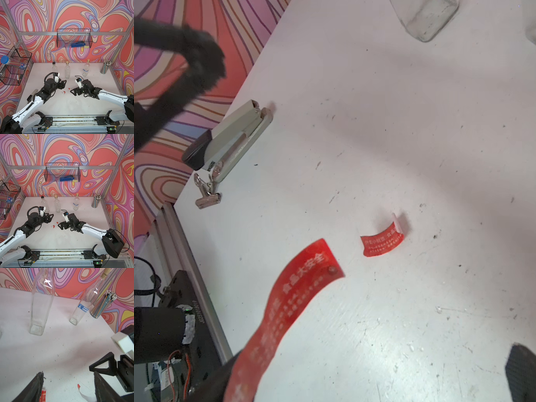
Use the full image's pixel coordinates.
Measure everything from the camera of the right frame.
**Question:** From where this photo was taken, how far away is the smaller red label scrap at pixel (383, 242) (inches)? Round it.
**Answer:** 10 inches

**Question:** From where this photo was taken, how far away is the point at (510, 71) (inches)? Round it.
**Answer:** 8 inches

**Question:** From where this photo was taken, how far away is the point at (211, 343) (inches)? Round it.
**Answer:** 14 inches

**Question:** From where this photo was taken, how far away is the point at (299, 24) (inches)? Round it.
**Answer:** 20 inches

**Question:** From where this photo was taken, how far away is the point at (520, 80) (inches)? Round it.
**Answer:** 8 inches

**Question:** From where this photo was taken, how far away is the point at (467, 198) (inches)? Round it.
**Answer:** 8 inches

